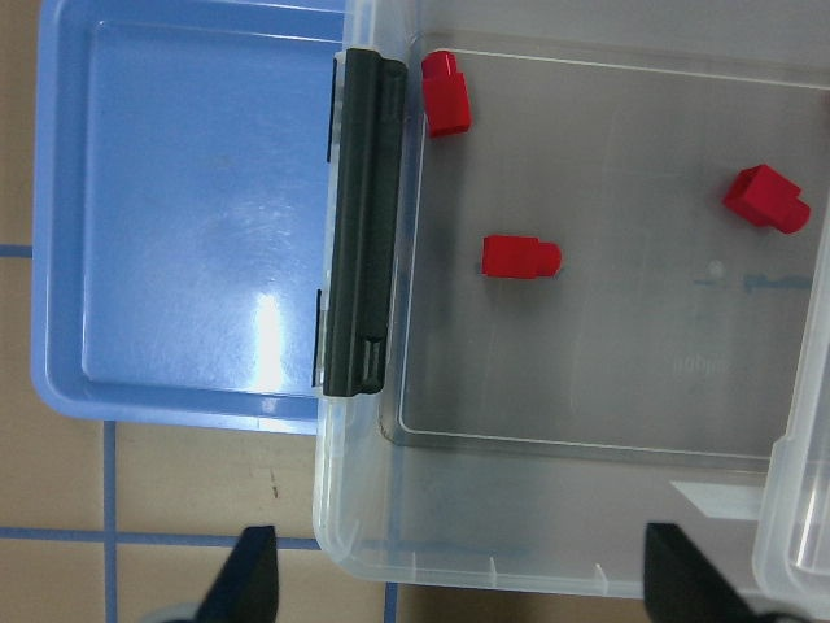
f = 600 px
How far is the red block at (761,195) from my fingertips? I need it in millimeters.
Estimated at 422mm.

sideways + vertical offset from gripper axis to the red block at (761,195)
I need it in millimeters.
Shift 254mm to the right and 117mm up.

